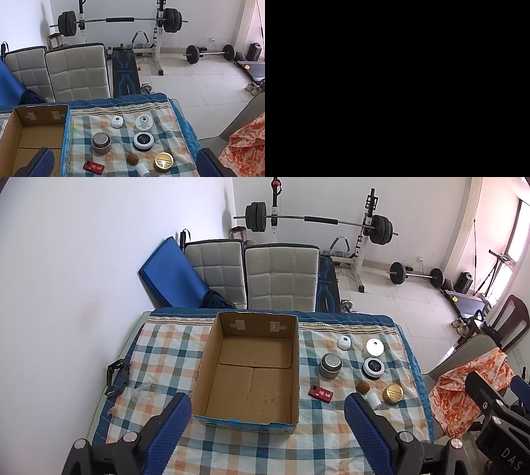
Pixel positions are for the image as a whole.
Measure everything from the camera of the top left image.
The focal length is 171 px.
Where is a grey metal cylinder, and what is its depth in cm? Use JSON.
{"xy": [101, 143], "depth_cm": 56.7}
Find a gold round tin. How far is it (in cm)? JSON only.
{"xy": [163, 161], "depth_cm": 53.8}
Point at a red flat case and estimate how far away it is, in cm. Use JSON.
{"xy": [93, 166], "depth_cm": 54.6}
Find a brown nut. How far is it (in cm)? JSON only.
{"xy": [133, 158], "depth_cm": 55.4}
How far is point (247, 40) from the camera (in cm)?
238.1
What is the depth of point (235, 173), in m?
0.765
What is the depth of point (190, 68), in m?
2.334
